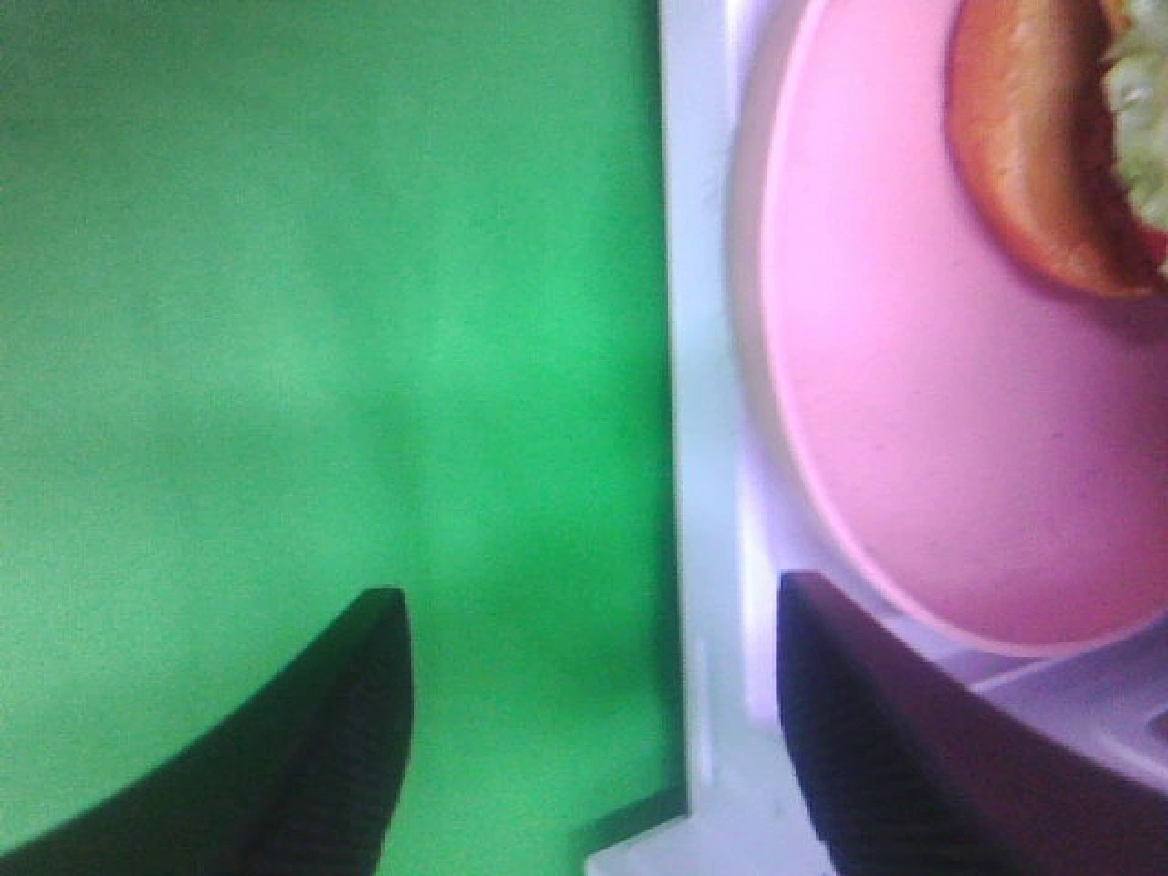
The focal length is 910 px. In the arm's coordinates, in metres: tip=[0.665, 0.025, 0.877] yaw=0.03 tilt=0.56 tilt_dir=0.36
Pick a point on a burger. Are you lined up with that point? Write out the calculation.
Burger: pixel (1041, 145)
Going straight down, the gripper lands at: (330, 457)
Offset right in the picture ≈ 0.144 m
Offset up in the picture ≈ 0.073 m
Picture right, in the arm's axes = (cos(yaw), sin(yaw)) = (cos(0.03), sin(0.03)) = (1.000, 0.030)
Picture up, in the arm's axes = (-sin(yaw), cos(yaw)) = (-0.030, 1.000)
Move = offset right · picture right + offset up · picture up = 0.144 · (1.000, 0.030) + 0.073 · (-0.030, 1.000) = (0.142, 0.077) m
Target = tip + move = (0.665, 0.025) + (0.142, 0.077) = (0.807, 0.102) m
Length of the move = √(0.142² + 0.077²) = 0.162 m
Lined up (within 0.02 m)? 0.162 ≥ 0.02, so no
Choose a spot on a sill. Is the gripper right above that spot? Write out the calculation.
Sill: pixel (703, 455)
Going straight down, the gripper lands at: (330, 457)
Offset right in the picture ≈ 0.080 m
Offset up in the picture ≈ 0.000 m
Picture right, in the arm's axes = (cos(yaw), sin(yaw)) = (cos(0.03), sin(0.03)) = (1.000, 0.030)
Picture up, in the arm's axes = (-sin(yaw), cos(yaw)) = (-0.030, 1.000)
Move = offset right · picture right + offset up · picture up = 0.080 · (1.000, 0.030) + 0.000 · (-0.030, 1.000) = (0.080, 0.002) m
Target = tip + move = (0.665, 0.025) + (0.080, 0.002) = (0.745, 0.027) m
Length of the move = √(0.080² + 0.002²) = 0.080 m
Lined up (within 0.02 m)? 0.080 ≥ 0.02, so no
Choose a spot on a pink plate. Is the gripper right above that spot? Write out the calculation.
Pink plate: pixel (913, 400)
Going straight down, the gripper lands at: (330, 457)
Offset right in the picture ≈ 0.129 m
Offset up in the picture ≈ 0.012 m
Picture right, in the arm's axes = (cos(yaw), sin(yaw)) = (cos(0.03), sin(0.03)) = (1.000, 0.030)
Picture up, in the arm's axes = (-sin(yaw), cos(yaw)) = (-0.030, 1.000)
Move = offset right · picture right + offset up · picture up = 0.129 · (1.000, 0.030) + 0.012 · (-0.030, 1.000) = (0.129, 0.016) m
Target = tip + move = (0.665, 0.025) + (0.129, 0.016) = (0.794, 0.041) m
Length of the move = √(0.129² + 0.016²) = 0.130 m
Lined up (within 0.02 m)? 0.130 ≥ 0.02, so no
